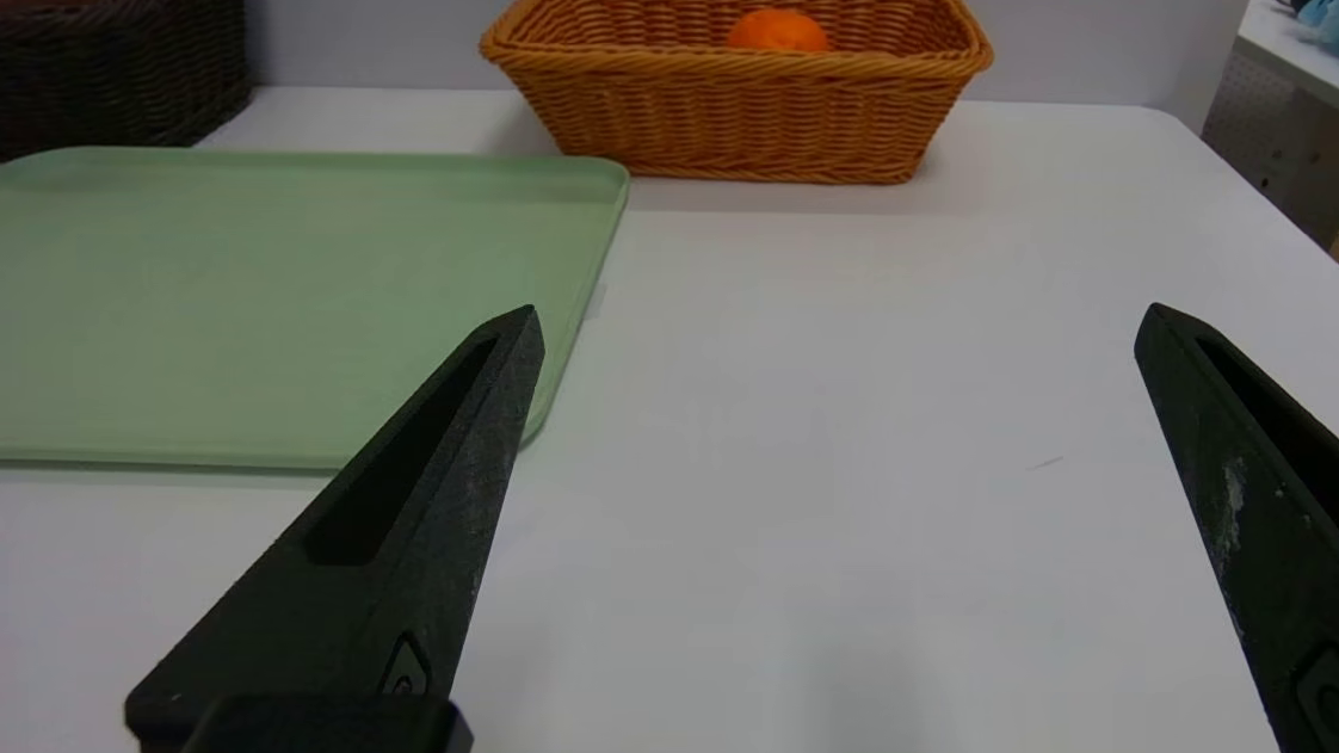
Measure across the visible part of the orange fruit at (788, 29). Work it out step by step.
Physical size ≈ 5.7 cm
Edges: (733, 27), (824, 31)
Apparent size = √((824 - 733)² + (31 - 27)²) = 91 px
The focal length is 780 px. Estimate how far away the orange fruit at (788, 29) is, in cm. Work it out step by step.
Distance = focal length × physical size / apparent size = 780 × 5.7 / 91 = 48.9 cm
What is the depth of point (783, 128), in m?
0.458
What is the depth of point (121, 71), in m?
0.465
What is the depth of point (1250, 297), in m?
0.394
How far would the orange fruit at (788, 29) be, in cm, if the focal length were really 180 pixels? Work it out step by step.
Distance = focal length × physical size / apparent size = 180 × 5.7 / 91 = 11.3 cm
